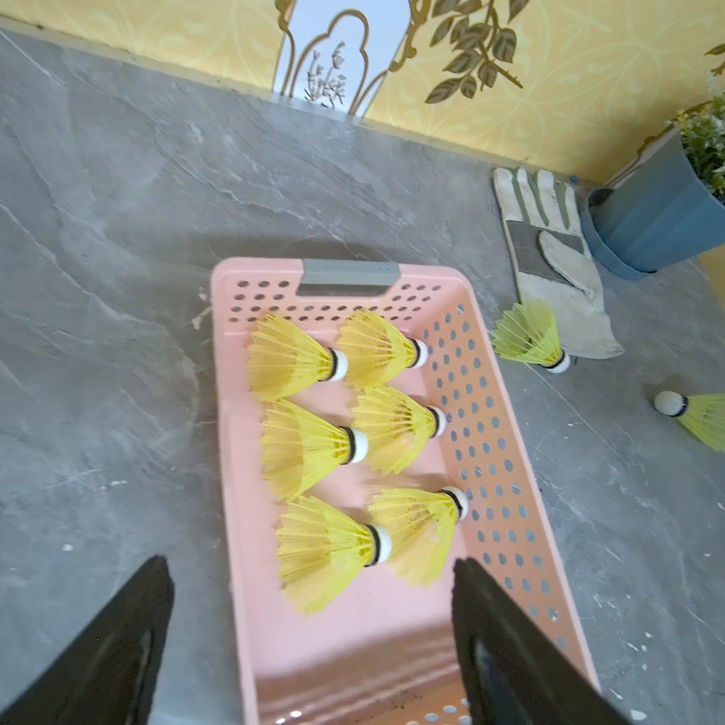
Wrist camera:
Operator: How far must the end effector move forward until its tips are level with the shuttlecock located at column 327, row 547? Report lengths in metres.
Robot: 0.114
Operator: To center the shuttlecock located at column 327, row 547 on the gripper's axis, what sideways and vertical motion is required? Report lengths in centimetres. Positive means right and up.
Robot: [1.5, -13.2]
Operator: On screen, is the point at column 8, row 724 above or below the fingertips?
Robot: below
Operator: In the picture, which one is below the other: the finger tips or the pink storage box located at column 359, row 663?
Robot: the pink storage box located at column 359, row 663
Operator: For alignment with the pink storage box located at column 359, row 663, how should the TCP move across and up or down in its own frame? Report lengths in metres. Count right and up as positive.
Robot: [0.039, -0.221]
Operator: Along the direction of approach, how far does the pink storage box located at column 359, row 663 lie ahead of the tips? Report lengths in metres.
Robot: 0.097
